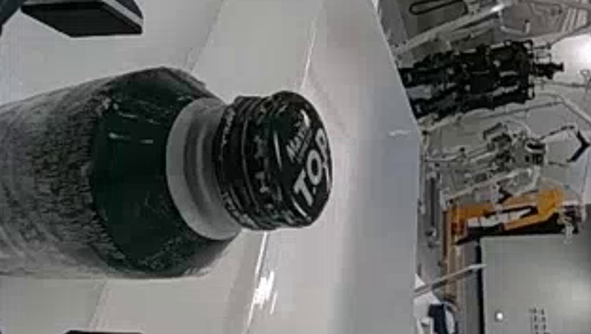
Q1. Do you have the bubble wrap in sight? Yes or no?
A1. no

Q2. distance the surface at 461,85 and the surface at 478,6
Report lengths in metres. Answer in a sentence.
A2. The segment joining the surface at 461,85 and the surface at 478,6 has a length of 0.71 meters.

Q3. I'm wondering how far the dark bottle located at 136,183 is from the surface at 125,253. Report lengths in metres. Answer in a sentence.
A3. As the crow flies, the surface at 125,253 to the dark bottle located at 136,183 is 0.02 meters.

